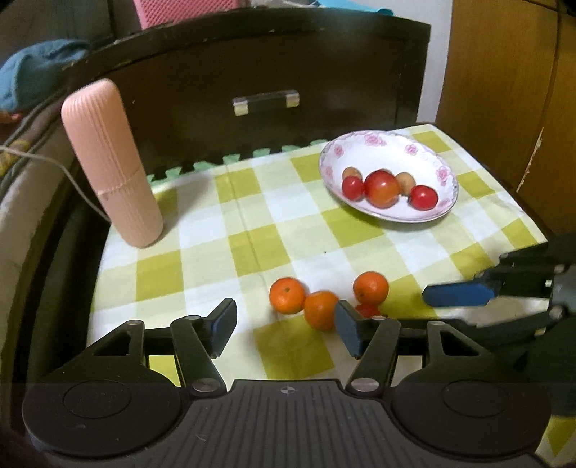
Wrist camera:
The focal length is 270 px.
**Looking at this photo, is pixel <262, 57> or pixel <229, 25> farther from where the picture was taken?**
Pixel <262, 57>

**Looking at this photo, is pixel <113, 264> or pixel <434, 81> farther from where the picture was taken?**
Pixel <434, 81>

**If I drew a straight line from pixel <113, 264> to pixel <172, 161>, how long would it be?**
185 mm

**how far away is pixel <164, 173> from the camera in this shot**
383 mm

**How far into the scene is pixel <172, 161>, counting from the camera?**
375 mm

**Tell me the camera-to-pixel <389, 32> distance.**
288 mm

